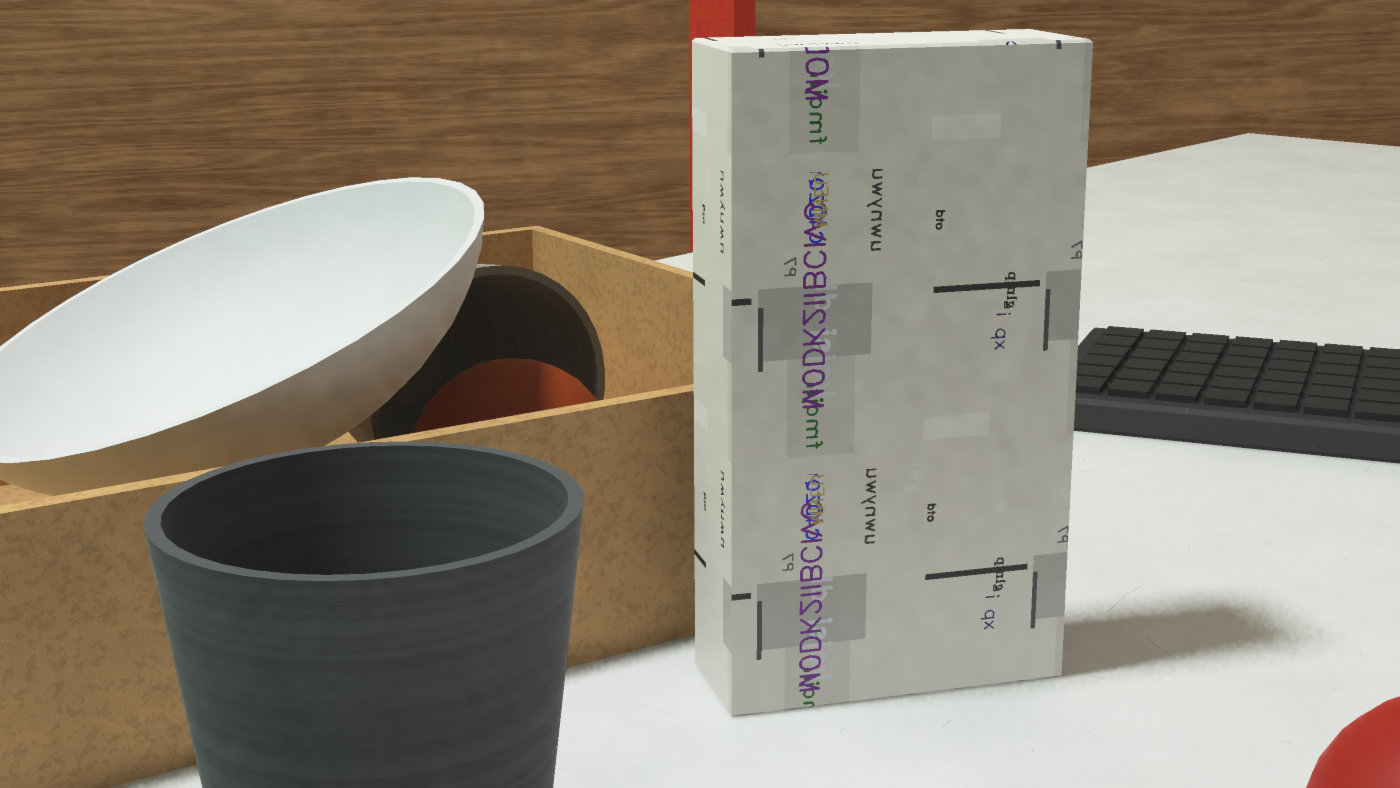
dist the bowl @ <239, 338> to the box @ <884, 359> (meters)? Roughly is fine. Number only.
0.25
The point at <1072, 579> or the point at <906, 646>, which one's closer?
point at <906, 646>
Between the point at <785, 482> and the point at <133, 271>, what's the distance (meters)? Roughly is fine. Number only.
0.27
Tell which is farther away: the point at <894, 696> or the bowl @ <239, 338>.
bowl @ <239, 338>
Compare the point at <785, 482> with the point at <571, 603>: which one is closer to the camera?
point at <571, 603>
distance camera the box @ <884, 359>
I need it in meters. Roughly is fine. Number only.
0.49
